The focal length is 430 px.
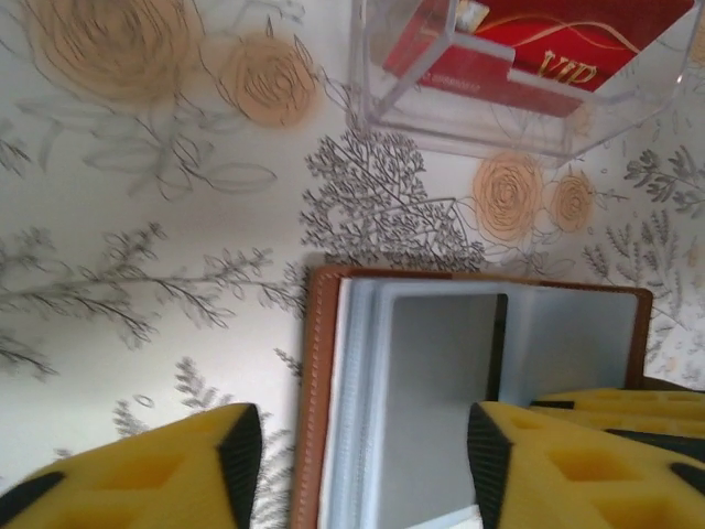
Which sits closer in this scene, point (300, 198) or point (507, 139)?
point (300, 198)

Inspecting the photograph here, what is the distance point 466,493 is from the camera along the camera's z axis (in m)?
0.17

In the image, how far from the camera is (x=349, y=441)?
14.4 centimetres

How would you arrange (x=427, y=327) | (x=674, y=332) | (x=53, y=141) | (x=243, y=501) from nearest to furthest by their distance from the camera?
(x=243, y=501) < (x=53, y=141) < (x=427, y=327) < (x=674, y=332)

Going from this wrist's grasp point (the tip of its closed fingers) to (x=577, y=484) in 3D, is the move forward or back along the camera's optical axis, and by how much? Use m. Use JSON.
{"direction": "back", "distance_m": 0.035}

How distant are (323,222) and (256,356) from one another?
48 millimetres

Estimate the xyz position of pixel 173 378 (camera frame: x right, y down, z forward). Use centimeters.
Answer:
(-5.4, 3.3, 12.5)

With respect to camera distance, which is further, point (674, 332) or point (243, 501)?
point (674, 332)

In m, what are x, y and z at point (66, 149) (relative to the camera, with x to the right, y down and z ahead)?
(-0.073, -0.029, 0.107)

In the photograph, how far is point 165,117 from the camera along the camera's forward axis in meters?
0.12

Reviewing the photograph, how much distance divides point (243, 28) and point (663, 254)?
0.25 m

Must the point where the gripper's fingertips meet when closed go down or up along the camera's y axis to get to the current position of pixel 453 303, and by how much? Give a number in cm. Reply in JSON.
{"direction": "up", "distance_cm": 2.1}

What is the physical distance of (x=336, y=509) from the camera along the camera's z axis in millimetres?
145

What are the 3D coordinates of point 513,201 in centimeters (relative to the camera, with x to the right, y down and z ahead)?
(6.7, -2.7, 18.2)

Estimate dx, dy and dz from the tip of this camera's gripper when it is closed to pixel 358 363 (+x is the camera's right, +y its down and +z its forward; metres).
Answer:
(-0.001, -0.002, 0.047)

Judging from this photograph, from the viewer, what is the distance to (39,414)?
0.363 ft

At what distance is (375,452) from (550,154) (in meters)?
0.14

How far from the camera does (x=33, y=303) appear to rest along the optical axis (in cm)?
10.7

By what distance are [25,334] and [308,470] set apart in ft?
0.30

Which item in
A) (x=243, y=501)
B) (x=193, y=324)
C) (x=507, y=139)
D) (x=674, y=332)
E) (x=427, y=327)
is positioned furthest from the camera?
(x=674, y=332)

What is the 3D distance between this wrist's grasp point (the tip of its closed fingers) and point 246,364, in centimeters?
5.5

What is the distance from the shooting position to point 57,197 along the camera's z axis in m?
0.11

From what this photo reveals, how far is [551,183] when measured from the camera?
19.2cm

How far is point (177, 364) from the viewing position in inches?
4.94

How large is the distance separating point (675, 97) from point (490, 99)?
141mm

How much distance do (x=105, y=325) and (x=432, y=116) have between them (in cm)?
12.5

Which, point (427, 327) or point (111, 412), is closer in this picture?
point (111, 412)
